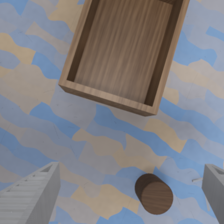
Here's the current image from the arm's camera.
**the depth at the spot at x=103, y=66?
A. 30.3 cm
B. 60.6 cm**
A

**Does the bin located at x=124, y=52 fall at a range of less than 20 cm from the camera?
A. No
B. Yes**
A

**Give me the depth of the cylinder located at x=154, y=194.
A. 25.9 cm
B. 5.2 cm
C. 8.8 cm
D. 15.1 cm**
A

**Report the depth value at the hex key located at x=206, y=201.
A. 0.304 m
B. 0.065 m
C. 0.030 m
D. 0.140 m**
A

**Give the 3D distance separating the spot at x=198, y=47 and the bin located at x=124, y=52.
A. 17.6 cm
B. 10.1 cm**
B

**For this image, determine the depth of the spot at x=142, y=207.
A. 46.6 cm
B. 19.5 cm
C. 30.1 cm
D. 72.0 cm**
C

